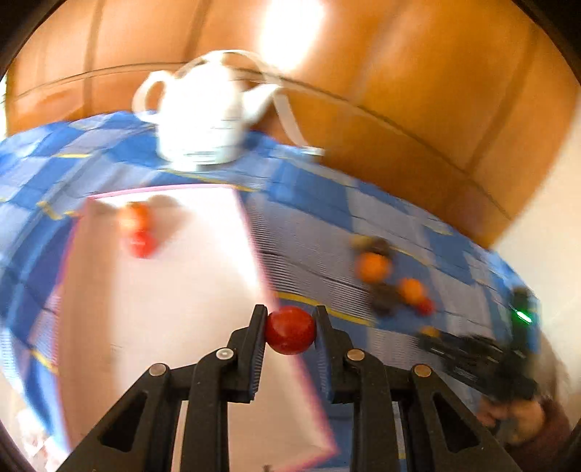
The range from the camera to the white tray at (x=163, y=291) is eighteen centimetres.
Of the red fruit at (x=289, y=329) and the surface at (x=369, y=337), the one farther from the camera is the surface at (x=369, y=337).
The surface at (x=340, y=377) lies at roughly seven centimetres from the camera.
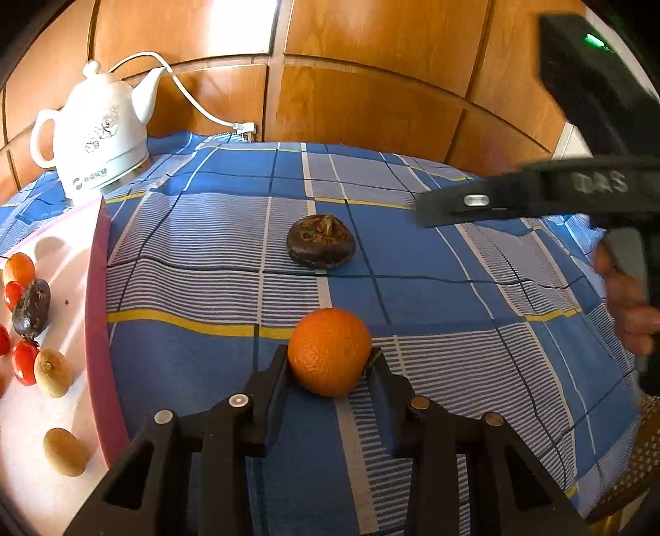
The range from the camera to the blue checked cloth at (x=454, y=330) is sixteen centimetres.
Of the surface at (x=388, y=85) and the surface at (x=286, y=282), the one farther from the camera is the surface at (x=388, y=85).
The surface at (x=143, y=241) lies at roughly sixteen centimetres from the camera.
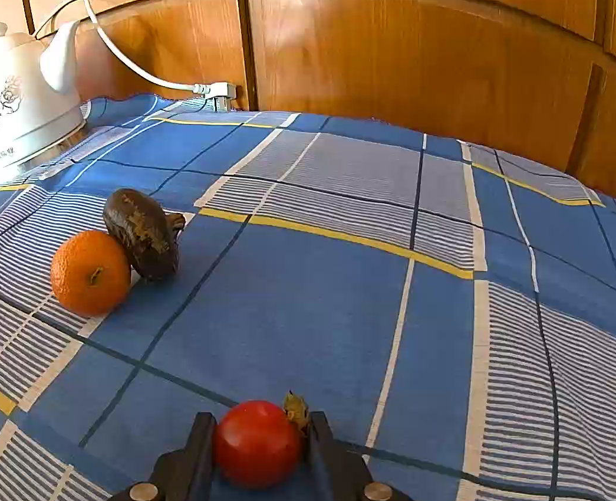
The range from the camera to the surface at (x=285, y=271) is eighteen centimetres.
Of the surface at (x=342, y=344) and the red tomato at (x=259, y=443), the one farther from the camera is the surface at (x=342, y=344).
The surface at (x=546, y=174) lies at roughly thirty-one centimetres from the camera.
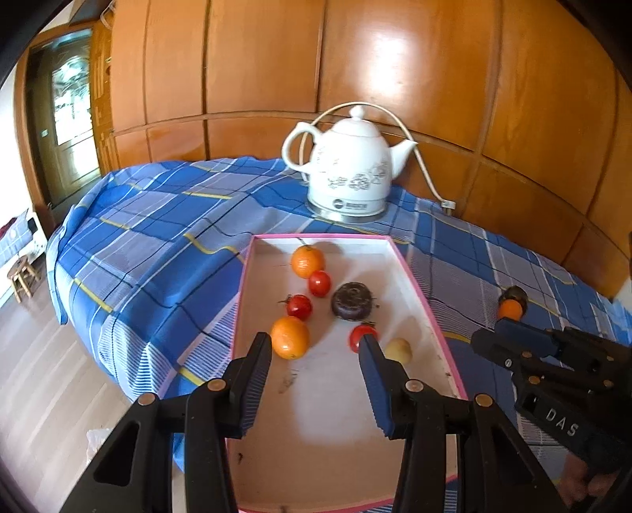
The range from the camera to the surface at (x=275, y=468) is fourteen centimetres.
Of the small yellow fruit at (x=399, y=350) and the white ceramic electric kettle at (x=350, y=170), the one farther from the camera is the white ceramic electric kettle.
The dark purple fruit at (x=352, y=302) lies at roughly twenty-four centimetres from the camera.
